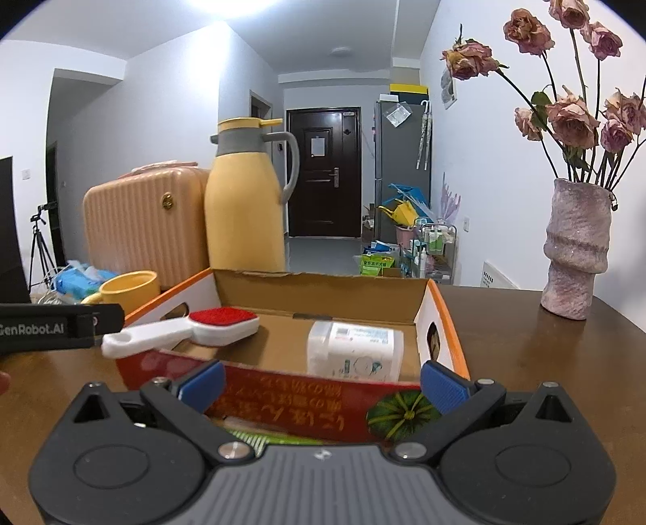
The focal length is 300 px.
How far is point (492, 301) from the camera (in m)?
0.490
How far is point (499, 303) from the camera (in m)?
0.481
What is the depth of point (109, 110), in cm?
235.4
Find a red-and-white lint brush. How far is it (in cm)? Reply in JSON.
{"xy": [194, 327], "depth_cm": 27.8}
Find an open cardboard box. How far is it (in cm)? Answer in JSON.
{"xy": [307, 394], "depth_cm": 20.4}
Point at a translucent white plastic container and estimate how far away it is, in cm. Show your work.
Location: (355, 351)
Endpoints: (306, 347), (403, 357)
Apparent span = √((403 − 306)² + (357 − 347)²) = 98 px
Actual span ≈ 8.3 cm
Depth = focal length × actual span / apparent span = 300 × 8.3 / 98 = 25.4 cm
